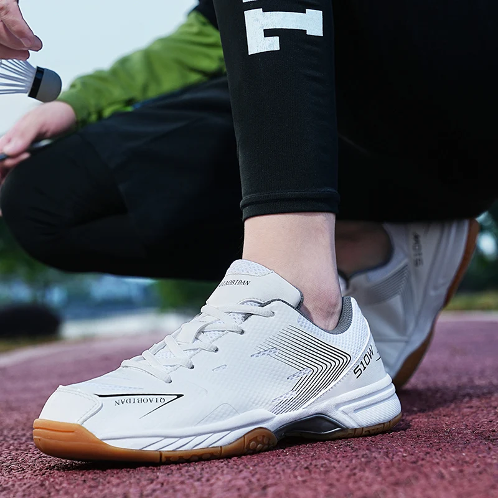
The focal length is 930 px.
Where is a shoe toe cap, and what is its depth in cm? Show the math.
Position in the image: (70, 406)
Endpoints: (43, 408), (101, 403)
Size in the image = √((101 - 43)² + (408 - 403)²) = 58 px
Real size ≈ 4.3 cm
Depth = focal length · real size / size in the image = 930 · 4.3 / 58 = 68.9 cm
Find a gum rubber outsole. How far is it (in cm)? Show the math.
Position in the image: (100, 451)
Endpoints: (38, 446), (399, 418)
Size in the image = √((399 - 38)² + (446 - 418)²) = 362 px
Real size ≈ 26.4 cm
Depth = focal length · real size / size in the image = 930 · 26.4 / 362 = 67.8 cm
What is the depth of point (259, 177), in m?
0.734
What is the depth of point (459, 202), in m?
1.058
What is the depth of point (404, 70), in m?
0.870
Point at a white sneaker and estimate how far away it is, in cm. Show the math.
Position in the image: (228, 382)
Endpoints: (36, 427), (377, 352)
Size in the image = √((377 - 36)² + (427 - 352)²) = 349 px
Real size ≈ 27.3 cm
Depth = focal length · real size / size in the image = 930 · 27.3 / 349 = 72.7 cm
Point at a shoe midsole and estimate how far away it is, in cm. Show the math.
Position in the image: (238, 426)
Endpoints: (103, 441), (397, 401)
Size in the image = √((397 - 103)² + (441 - 401)²) = 297 px
Real size ≈ 23.5 cm
Depth = focal length · real size / size in the image = 930 · 23.5 / 297 = 73.6 cm
